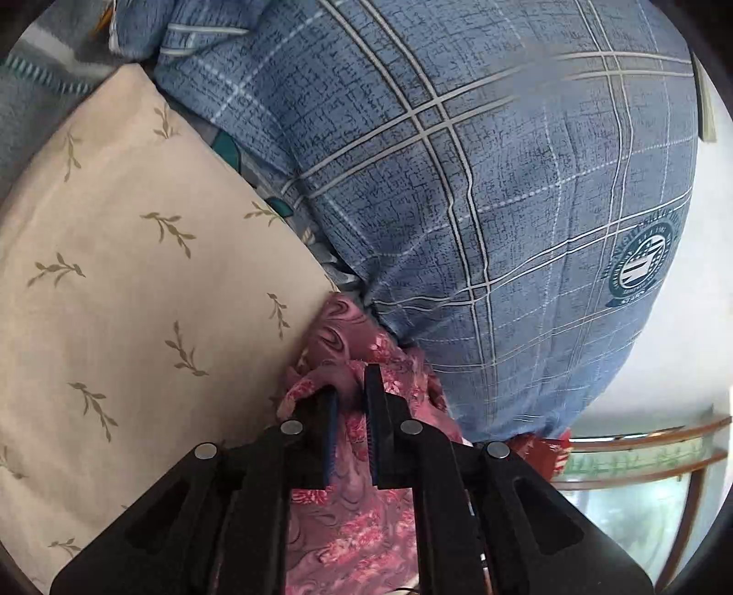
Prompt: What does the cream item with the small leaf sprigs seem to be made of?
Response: It seems to be made of woven cloth, such as cotton.

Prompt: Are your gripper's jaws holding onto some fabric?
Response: Yes, your jaws are pinching a piece of pink floral fabric.

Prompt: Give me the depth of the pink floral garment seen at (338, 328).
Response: around 16.0cm

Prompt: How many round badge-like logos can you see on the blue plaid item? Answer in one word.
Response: One

